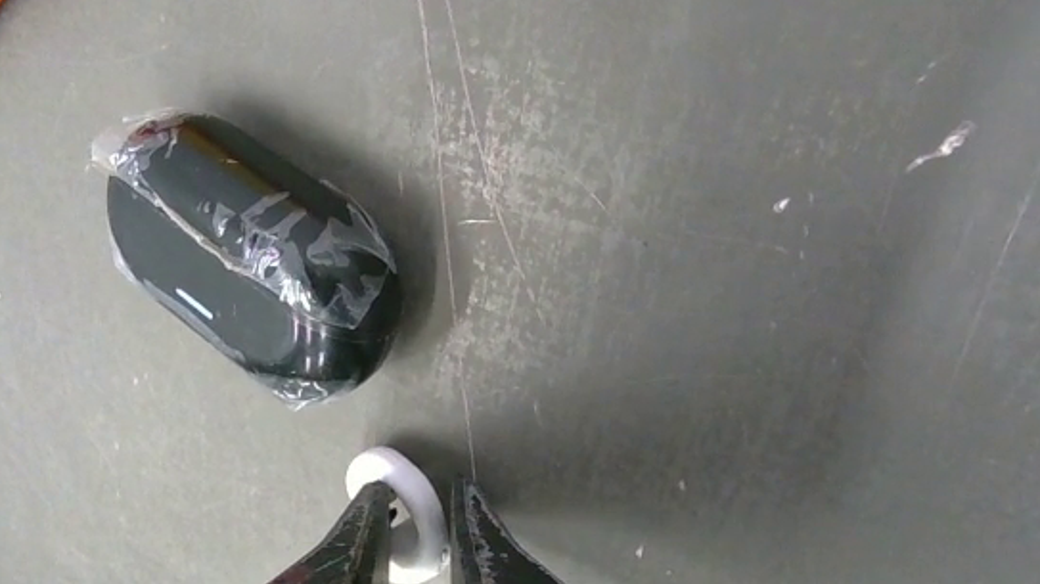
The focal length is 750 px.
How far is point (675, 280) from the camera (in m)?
0.115
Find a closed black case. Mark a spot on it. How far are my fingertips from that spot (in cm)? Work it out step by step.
Where the fingertips would meet: pixel (423, 497), depth ≈ 14.9 cm
Closed black case: pixel (251, 255), depth ≈ 12.7 cm
Forward = object depth − fingertip depth = 12.7 − 14.9 = -2.2 cm
Right of the fingertips ≈ -2.8 cm
Down from the fingertips ≈ -4.4 cm
Straight-line distance = √(forward² + right² + down²) = √((-2.2)² + (-2.8)² + (-4.4)²) = 5.7 cm
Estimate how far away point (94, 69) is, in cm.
16.7
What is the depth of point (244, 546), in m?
0.202
